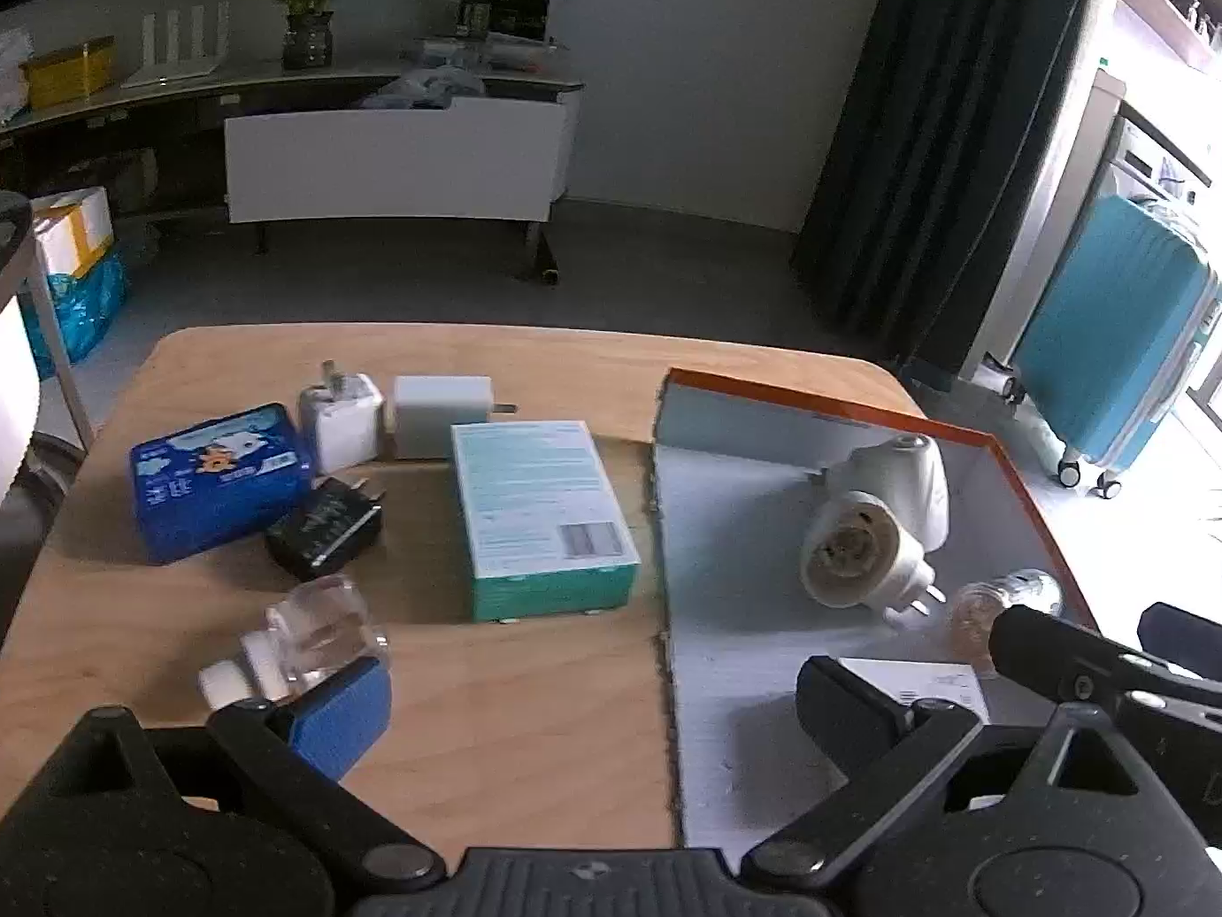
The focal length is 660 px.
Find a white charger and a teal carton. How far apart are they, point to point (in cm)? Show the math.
White charger: at (341, 414), depth: about 29.2 cm
Teal carton: at (547, 534), depth: about 27.0 cm
Gap in the image plane: about 11.4 cm
Depth gap = 29.2 - 27.0 = 2.2 cm
Total distance = sqrt(gap in the image plane^2 + depth gap^2) = sqrt(11.4^2 + 2.2^2) = 11.6 cm
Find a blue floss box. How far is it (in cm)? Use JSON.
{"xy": [212, 481], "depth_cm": 25.6}
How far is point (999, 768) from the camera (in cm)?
8.0
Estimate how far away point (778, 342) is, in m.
1.27
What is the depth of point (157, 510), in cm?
24.0
